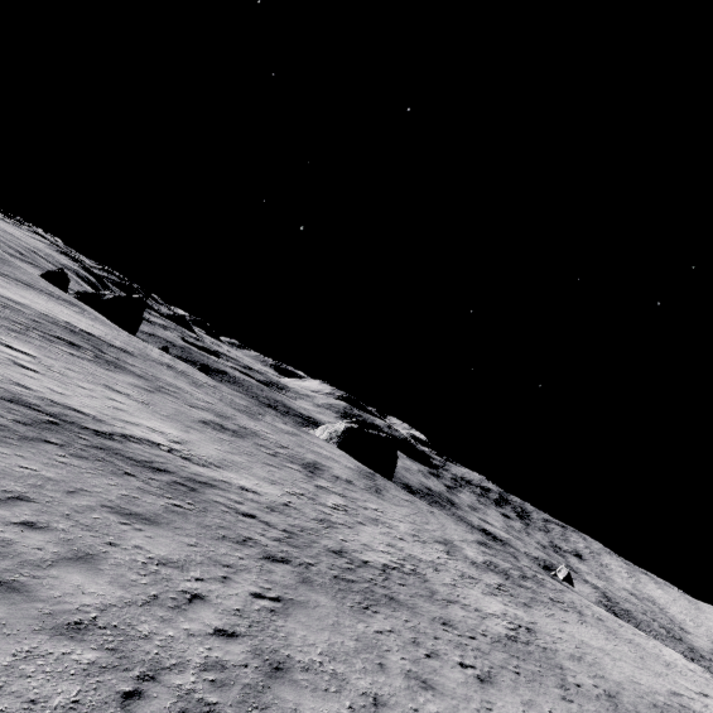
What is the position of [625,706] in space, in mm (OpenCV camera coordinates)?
(10310, 13459, 14595)

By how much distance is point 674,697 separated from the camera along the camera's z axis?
18.8 m

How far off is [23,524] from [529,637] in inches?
753

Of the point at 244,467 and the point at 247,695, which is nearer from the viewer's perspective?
the point at 247,695

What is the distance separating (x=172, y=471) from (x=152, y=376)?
21145 mm

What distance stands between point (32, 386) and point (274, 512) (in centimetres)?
1044

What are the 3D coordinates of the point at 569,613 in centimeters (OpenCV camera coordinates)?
(1430, 1735, 2588)

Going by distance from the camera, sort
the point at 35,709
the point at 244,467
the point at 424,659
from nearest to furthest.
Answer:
the point at 35,709 → the point at 424,659 → the point at 244,467

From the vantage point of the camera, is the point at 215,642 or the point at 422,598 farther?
the point at 422,598

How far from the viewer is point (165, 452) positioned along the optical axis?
16.2 metres

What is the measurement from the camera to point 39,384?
1647 cm

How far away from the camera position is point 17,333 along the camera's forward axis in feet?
75.8

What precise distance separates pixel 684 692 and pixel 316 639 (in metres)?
25.0

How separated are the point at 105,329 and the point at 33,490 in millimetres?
42557

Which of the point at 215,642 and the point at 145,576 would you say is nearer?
the point at 215,642

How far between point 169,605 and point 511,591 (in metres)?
23.6

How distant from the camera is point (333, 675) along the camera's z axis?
25.2 feet

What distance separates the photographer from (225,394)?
152ft

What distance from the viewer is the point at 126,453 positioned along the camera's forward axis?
13822 millimetres

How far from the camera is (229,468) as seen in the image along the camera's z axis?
61.4 ft

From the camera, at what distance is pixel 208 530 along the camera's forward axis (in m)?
11.2

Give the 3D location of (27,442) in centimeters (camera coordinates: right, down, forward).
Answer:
(-874, 234, 1082)

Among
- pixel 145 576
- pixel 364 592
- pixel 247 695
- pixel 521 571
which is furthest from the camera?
pixel 521 571
